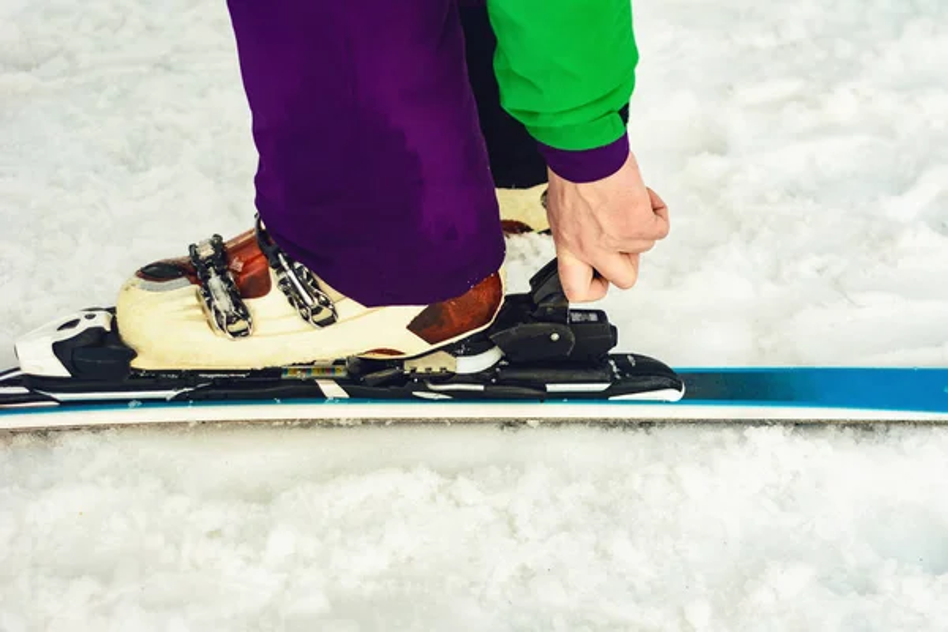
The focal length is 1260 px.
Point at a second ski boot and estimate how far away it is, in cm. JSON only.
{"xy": [277, 312], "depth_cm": 114.0}
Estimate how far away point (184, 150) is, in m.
1.539
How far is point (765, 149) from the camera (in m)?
1.518
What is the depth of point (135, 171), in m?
1.515
